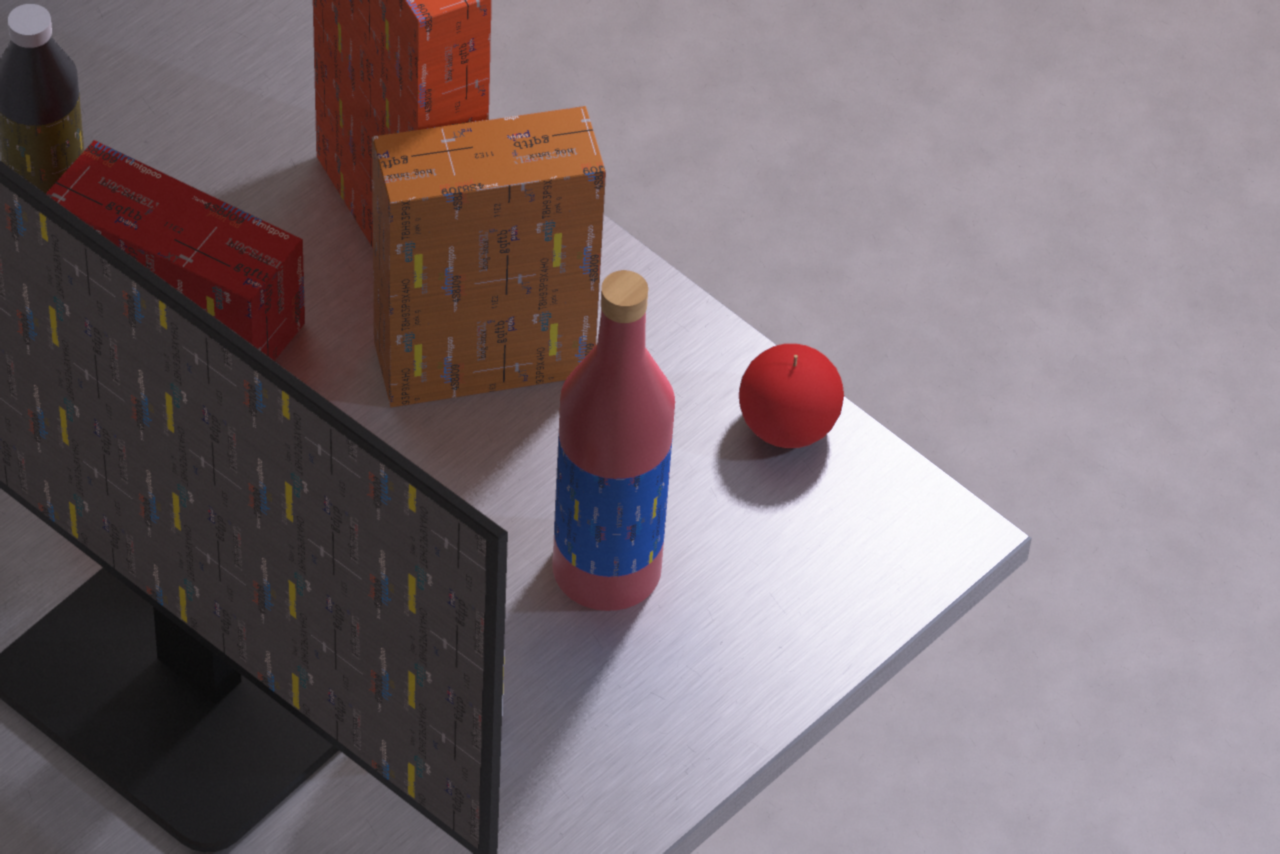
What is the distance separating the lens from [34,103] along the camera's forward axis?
301.0cm

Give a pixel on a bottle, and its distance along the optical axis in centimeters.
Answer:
[613, 459], 279.4 centimeters

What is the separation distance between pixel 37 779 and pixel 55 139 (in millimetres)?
492

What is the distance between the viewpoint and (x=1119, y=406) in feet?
13.207

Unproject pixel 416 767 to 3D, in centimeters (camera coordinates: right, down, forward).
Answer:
(-14.0, 21.4, 267.4)

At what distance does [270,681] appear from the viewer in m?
2.747

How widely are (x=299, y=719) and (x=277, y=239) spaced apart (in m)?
0.405

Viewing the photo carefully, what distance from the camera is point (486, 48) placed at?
9.470 ft

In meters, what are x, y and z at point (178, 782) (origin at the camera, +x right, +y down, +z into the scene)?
(-0.305, 0.235, 2.815)

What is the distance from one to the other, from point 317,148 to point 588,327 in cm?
28.9

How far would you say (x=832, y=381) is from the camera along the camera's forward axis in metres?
2.987

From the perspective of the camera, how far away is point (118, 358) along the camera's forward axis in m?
2.611

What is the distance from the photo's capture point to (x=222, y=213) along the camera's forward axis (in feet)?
9.873

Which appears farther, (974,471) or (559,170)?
(974,471)

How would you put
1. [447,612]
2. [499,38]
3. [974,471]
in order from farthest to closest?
[499,38] → [974,471] → [447,612]

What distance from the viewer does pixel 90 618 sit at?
2893mm

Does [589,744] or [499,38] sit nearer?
[589,744]

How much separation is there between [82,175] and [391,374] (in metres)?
0.264
